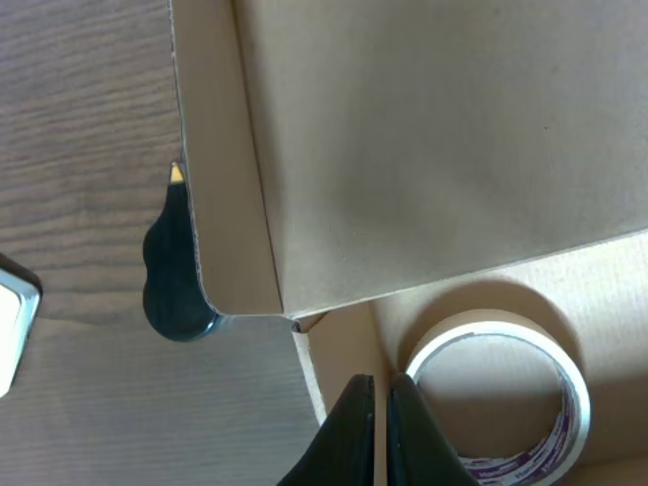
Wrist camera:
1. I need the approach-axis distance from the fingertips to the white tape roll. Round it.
8 cm
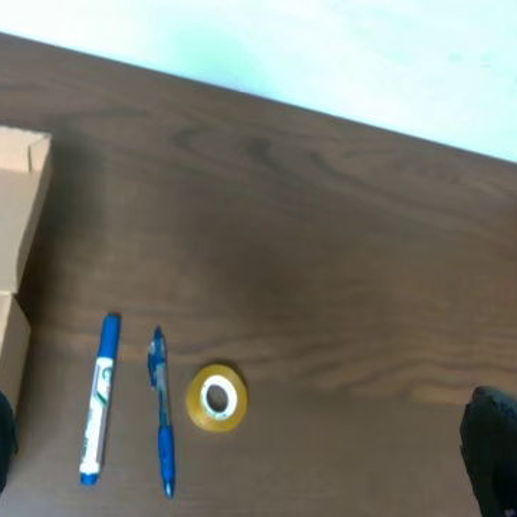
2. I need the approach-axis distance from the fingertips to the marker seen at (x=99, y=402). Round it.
24 cm
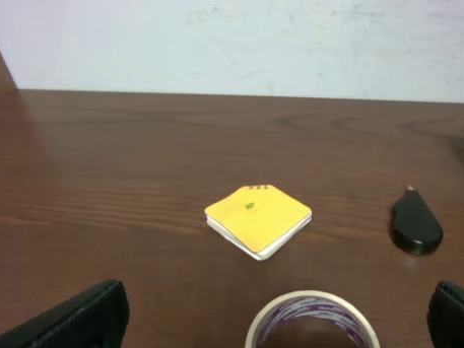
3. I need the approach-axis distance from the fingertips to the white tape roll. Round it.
12 cm
